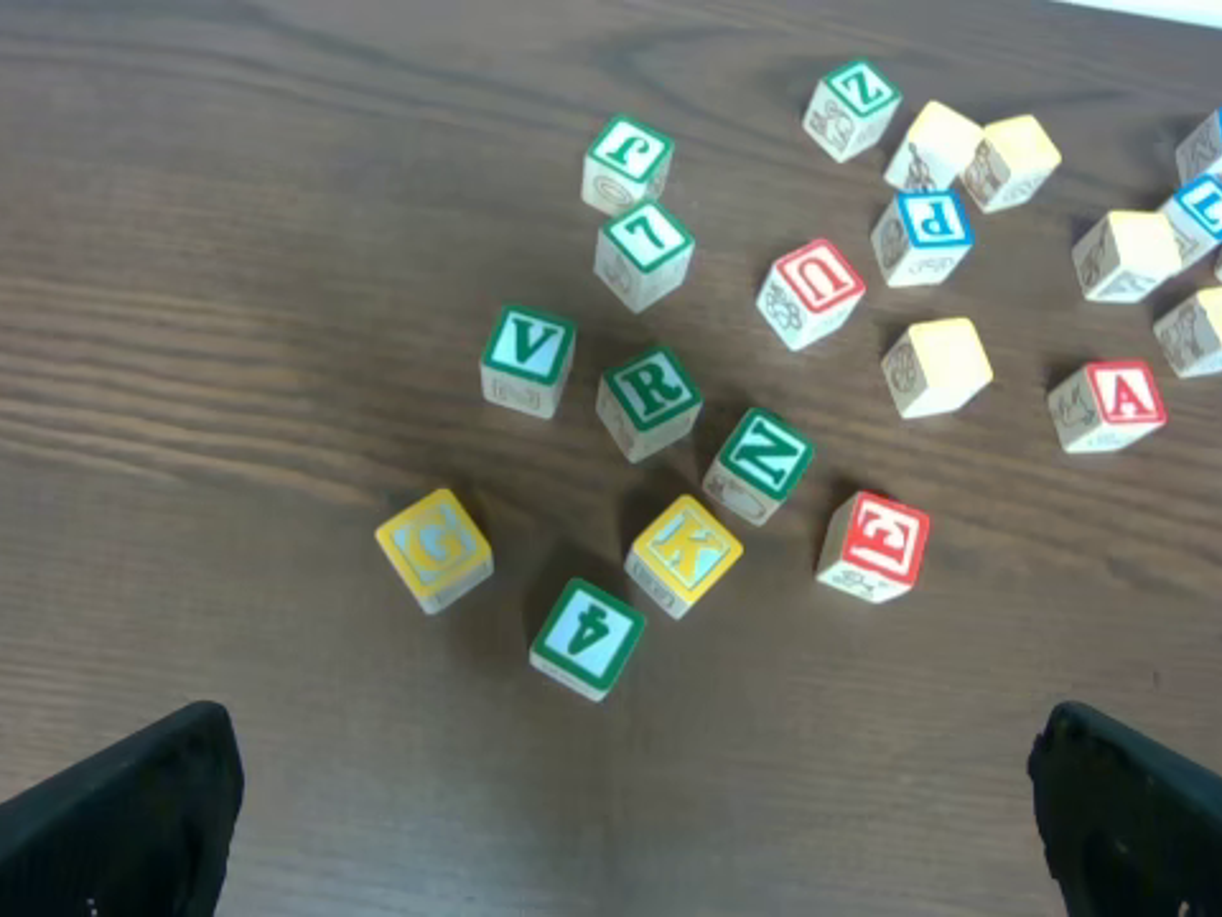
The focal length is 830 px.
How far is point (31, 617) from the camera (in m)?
0.291
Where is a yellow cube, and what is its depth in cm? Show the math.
Location: (938, 368)
Opposite edges: (890, 382), (984, 350)
Apparent size = √((984 - 890)² + (382 - 350)²) = 99 px
Real size ≈ 3.9 cm
Distance from the camera = focal length · real size / apparent size = 830 · 3.9 / 99 = 32.7 cm
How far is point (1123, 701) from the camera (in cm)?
32.7
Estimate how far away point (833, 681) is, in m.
0.316
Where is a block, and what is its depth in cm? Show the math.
Location: (434, 543)
Opposite edges: (408, 507), (465, 591)
Apparent size = √((465 - 408)² + (591 - 507)²) = 102 px
Real size ≈ 3.6 cm
Distance from the camera = focal length · real size / apparent size = 830 · 3.6 / 102 = 29.3 cm
